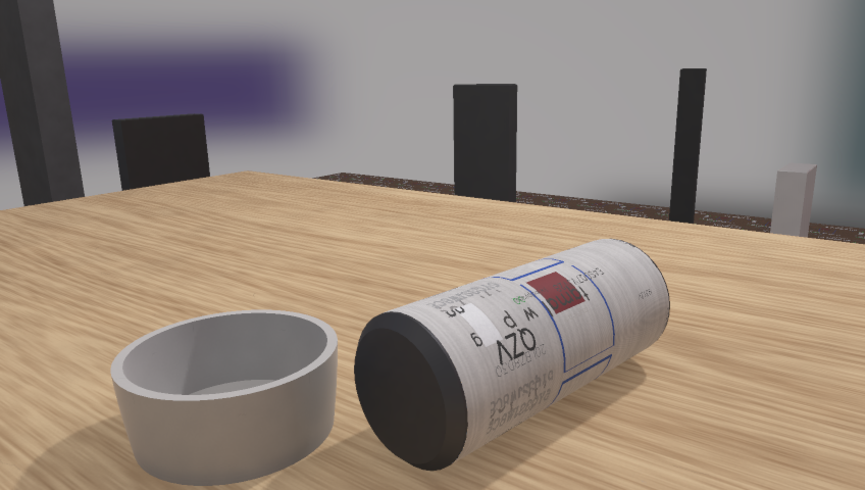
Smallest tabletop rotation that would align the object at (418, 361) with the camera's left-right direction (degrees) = 44
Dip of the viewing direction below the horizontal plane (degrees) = 15
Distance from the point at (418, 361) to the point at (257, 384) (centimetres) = 10.2
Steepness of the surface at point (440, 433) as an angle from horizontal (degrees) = 89
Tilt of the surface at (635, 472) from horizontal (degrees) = 0
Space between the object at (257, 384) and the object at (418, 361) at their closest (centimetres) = 0.8
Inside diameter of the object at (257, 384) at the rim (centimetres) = 7.0
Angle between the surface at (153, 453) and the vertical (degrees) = 7
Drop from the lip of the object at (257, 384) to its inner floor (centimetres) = 2.9
